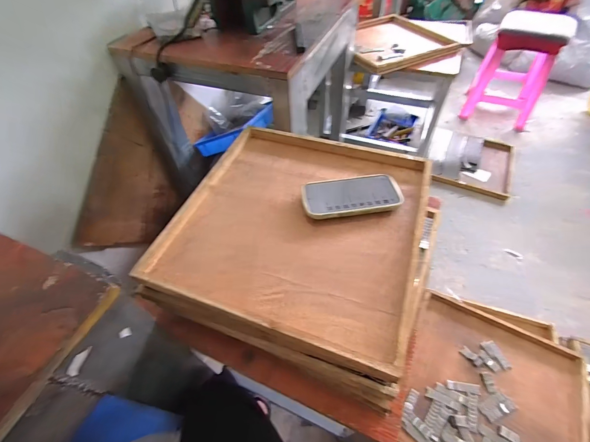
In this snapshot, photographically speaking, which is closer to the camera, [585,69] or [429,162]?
[429,162]

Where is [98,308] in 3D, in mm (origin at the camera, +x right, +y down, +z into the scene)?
(-210, 93, 314)

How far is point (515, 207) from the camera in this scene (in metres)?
1.32

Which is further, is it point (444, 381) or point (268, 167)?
point (444, 381)

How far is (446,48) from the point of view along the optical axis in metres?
1.10

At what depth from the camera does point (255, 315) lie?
0.39 meters

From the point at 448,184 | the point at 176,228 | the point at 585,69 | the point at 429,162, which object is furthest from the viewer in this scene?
the point at 585,69

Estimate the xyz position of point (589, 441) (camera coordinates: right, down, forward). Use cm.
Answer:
(67.0, 50.2, 66.8)

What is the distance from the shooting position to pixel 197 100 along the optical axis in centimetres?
111.6

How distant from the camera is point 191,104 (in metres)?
1.09

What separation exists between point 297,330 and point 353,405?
16.8 cm

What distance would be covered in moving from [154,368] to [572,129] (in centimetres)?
224.5

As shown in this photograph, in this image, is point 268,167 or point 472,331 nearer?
point 268,167

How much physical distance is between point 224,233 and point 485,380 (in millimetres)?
758

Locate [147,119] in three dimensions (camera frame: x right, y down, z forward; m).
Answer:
(-0.452, -0.310, 0.900)

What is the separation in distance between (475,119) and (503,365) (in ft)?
4.91

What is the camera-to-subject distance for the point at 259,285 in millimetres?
439

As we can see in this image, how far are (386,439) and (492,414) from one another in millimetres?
480

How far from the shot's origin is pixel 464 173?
1.47m

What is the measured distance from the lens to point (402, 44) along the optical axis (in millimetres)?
1211

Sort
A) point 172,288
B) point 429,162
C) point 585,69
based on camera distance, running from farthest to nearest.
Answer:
point 585,69
point 429,162
point 172,288

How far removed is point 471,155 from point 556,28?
71.4cm

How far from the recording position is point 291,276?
45.0 centimetres
